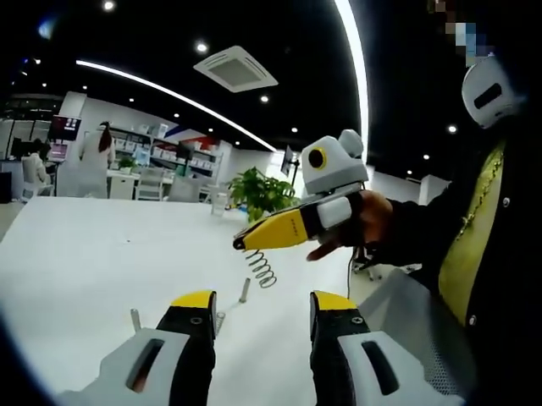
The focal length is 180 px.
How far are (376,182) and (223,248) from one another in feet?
17.937

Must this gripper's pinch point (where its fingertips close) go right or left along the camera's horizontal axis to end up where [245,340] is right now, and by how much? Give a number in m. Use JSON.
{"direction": "left", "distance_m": 0.038}

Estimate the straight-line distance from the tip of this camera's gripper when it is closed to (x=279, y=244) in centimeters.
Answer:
3.8

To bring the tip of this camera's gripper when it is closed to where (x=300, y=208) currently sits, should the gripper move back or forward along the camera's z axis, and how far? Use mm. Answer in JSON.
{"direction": "forward", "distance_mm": 25}

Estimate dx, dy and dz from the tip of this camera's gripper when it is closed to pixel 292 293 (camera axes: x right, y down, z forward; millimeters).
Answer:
(62, 155, 302)

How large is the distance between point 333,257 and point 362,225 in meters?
0.660

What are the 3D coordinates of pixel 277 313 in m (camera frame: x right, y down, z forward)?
(0.022, 0.215, 0.328)

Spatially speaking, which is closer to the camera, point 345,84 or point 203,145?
point 345,84

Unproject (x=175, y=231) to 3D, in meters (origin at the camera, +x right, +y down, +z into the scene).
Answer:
(-0.362, 0.085, 0.645)

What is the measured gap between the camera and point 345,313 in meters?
0.076

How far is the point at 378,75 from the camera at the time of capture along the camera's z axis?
1531mm

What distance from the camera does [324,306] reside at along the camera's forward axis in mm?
84

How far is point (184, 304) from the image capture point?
0.082 m

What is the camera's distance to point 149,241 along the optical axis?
18.75 inches

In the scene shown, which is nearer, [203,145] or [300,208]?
[300,208]

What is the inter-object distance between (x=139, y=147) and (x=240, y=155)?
3.593 m

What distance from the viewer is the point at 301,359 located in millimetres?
207

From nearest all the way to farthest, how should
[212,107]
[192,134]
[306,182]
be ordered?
[306,182] → [212,107] → [192,134]

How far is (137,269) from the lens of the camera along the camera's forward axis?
1.042ft

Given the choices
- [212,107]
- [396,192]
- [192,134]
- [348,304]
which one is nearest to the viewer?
[348,304]

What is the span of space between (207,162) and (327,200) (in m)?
6.420

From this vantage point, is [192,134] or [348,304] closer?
[348,304]

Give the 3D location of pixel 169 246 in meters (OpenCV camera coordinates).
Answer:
(-0.304, 0.115, 0.496)

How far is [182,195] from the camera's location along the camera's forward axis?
2.857 meters

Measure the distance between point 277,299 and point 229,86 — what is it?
3.016m

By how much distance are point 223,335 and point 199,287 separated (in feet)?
0.475

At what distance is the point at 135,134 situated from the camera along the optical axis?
3805mm
